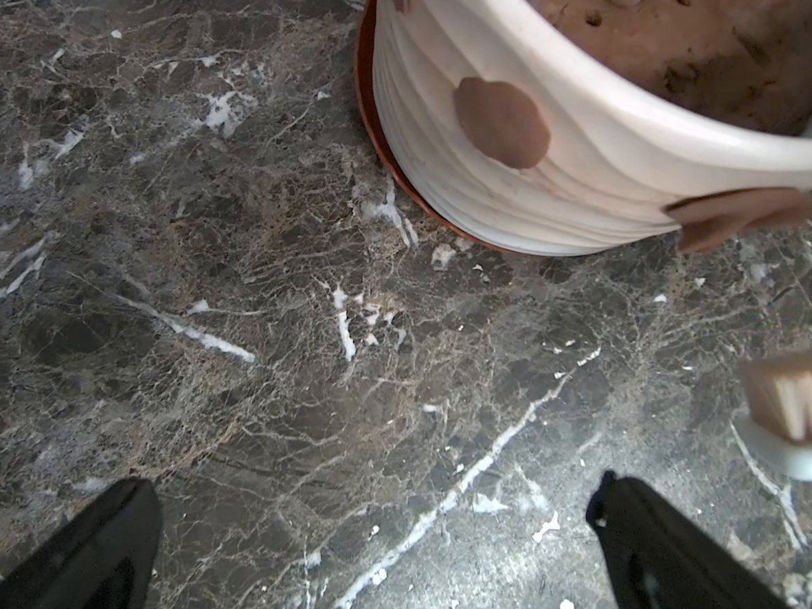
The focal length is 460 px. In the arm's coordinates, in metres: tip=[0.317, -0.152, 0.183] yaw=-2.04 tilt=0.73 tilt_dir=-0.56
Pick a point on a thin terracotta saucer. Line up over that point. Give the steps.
Thin terracotta saucer: pixel (363, 72)
Spot straight below the gripper: (354, 414)
Gap right in the image: about 0.003 m
Gap up in the image: about 0.183 m
Image right, in the arm's axes = (cos(yaw), sin(yaw)) = (cos(-2.04), sin(-2.04)) = (-0.452, -0.892)
Image up, in the arm's axes = (-sin(yaw), cos(yaw)) = (0.892, -0.452)
Move = gap right * image right + gap up * image up = 0.003 * (-0.452, -0.892) + 0.183 * (0.892, -0.452) = (0.162, -0.085) m
New position = tip + move = (0.317, -0.152) + (0.162, -0.085) = (0.479, -0.237) m
Length of the move = sqrt(0.162^2 + (-0.085)^2) = 0.183 m
Lined up to begin with (within 0.02 m)? 0.183 >= 0.02, so no
